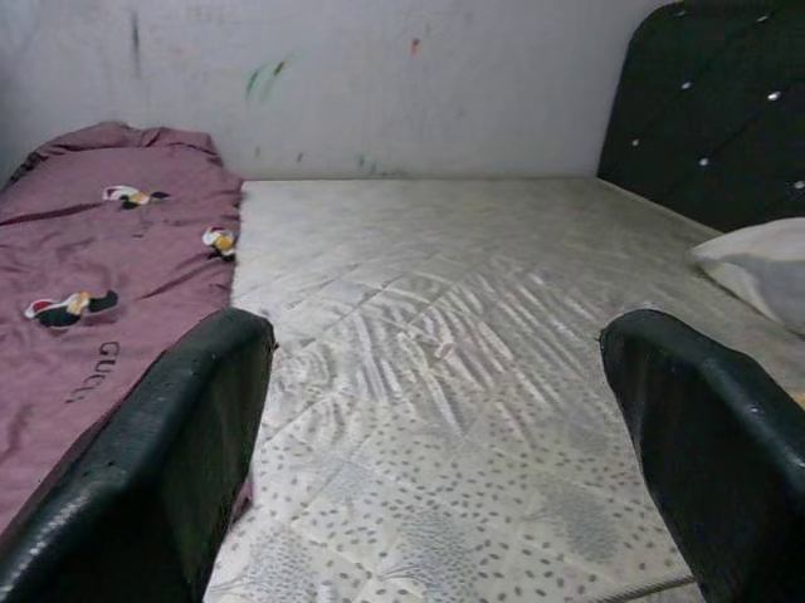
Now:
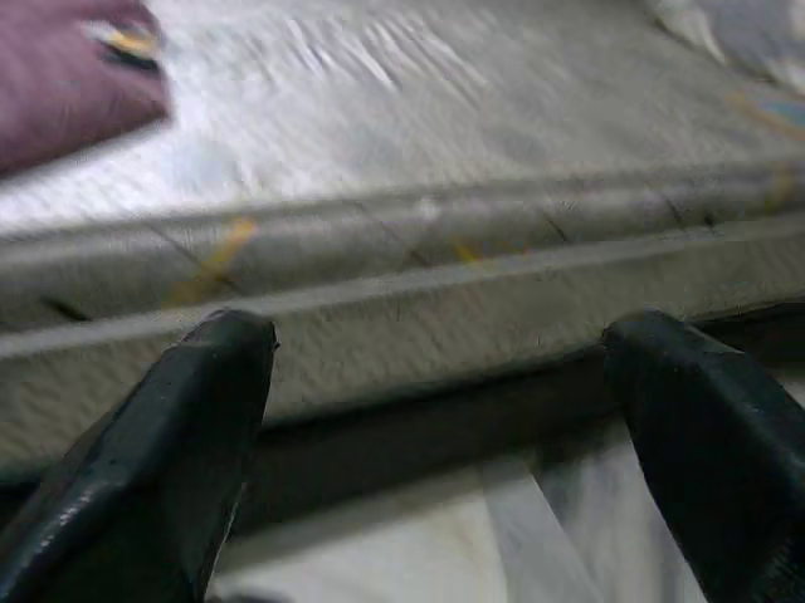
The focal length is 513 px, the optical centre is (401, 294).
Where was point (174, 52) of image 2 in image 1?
hidden
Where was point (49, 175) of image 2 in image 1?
out of view
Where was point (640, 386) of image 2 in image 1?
on the gripper
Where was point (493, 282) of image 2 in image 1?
out of view
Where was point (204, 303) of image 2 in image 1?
out of view
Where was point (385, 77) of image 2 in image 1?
[443, 408]
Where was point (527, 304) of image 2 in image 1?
out of view
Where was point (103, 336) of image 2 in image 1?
out of view
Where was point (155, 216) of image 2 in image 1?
out of view
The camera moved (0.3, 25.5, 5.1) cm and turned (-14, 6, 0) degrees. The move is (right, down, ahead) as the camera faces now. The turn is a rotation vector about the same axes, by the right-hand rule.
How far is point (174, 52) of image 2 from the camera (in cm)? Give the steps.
Match in image 1: hidden, so can't triangulate
Estimated depth ≈ 61.7 cm
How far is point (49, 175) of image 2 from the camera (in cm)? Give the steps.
Match in image 1: out of view, so can't triangulate
Estimated depth ≈ 38.1 cm
